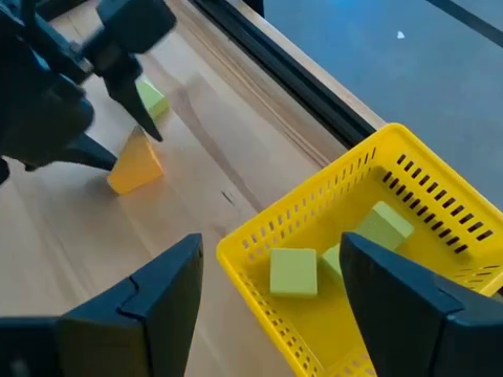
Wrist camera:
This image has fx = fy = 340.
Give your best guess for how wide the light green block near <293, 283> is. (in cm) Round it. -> about 3 cm
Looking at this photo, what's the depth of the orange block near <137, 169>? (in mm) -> about 282 mm
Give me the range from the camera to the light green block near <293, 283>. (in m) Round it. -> about 0.22 m
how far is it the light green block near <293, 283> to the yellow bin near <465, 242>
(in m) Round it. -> about 0.12 m
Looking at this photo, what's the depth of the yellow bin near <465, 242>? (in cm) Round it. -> about 23 cm
